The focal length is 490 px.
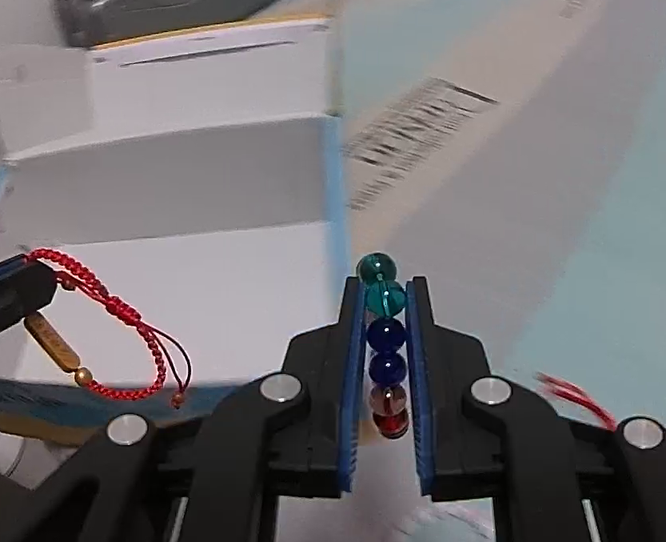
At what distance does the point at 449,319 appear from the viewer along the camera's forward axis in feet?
1.257

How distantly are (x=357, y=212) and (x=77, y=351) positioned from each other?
0.297m

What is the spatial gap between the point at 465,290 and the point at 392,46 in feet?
1.481

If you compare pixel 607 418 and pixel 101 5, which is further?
pixel 101 5

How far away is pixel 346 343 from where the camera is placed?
0.322ft

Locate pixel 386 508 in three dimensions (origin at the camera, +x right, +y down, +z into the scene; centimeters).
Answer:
(3.1, 16.1, 30.2)

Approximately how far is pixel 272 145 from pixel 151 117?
28.8 cm

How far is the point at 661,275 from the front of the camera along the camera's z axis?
37.2cm

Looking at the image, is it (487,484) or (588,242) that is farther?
(588,242)

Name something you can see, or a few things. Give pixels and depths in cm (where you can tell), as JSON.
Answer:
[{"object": "pale table", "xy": [657, 213], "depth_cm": 41.7}, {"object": "bead bracelet", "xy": [383, 341]}, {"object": "gold tube charm", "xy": [53, 339], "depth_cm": 16.9}]

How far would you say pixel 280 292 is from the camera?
0.423 meters

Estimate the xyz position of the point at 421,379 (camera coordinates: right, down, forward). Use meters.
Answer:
(0.016, 0.020, 0.089)

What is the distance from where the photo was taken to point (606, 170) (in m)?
0.464

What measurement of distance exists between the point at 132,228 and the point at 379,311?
0.413 metres

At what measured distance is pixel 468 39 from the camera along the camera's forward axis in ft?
2.214

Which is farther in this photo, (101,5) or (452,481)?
(101,5)

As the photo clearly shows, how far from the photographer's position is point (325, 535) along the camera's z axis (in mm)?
297

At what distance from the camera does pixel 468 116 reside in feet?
1.812
